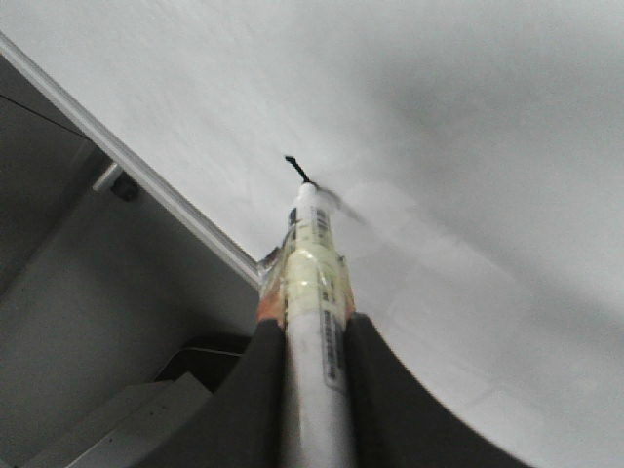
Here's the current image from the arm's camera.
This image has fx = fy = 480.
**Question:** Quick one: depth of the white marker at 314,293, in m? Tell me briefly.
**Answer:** Somewhere near 0.12 m.

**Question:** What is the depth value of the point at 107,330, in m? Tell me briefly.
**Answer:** About 1.19 m.

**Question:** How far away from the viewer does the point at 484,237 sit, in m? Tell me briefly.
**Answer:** Somewhere near 0.14 m.

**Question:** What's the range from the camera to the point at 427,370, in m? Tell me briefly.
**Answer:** Maybe 0.20 m.

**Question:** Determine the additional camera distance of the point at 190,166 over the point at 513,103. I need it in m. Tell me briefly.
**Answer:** The point at 190,166 sits 0.12 m further back.

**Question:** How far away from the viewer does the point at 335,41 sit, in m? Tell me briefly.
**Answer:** The camera is 0.14 m from the point at 335,41.

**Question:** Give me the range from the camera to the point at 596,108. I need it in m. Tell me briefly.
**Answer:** About 0.10 m from the camera.

